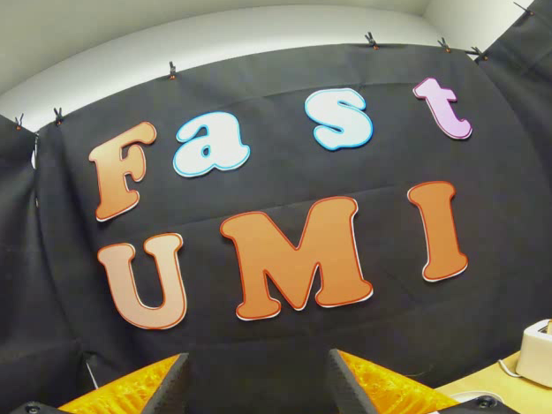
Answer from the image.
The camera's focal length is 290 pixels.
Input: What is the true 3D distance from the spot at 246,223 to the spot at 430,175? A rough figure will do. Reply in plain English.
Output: Around 56 cm.
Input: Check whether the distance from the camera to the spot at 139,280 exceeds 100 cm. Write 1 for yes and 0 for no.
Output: 0
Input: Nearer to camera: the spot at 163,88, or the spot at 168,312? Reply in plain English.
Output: The spot at 168,312 is nearer the lens.
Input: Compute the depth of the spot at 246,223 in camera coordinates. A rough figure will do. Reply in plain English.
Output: The camera is 75 cm from the spot at 246,223.
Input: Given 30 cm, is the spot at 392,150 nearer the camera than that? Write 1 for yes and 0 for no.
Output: 0
